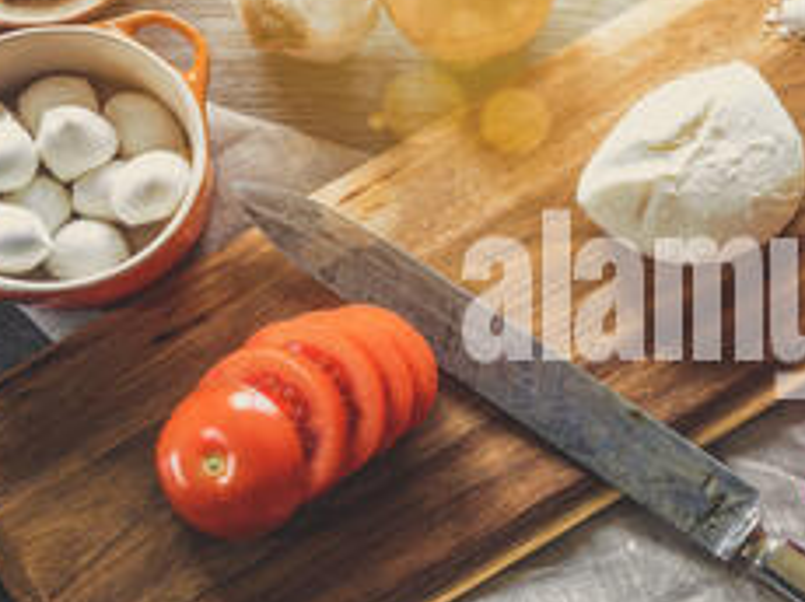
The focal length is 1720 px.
The depth of the chef's knife @ (624, 449) is 62.3 centimetres.
The camera sees the sliced tomato @ (341, 376) at a depth of 59.1 centimetres.
